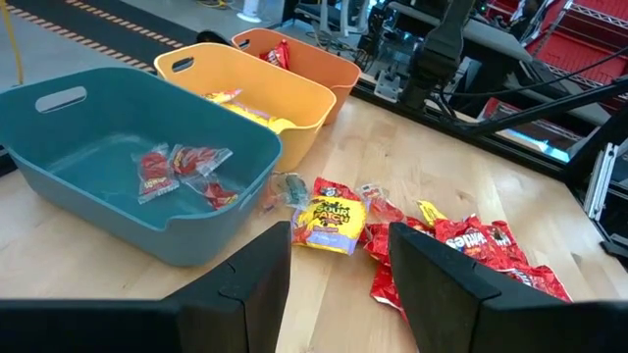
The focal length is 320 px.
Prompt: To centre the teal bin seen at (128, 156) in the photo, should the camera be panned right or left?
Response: Left.

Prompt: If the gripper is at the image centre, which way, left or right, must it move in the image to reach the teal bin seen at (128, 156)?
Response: Left.

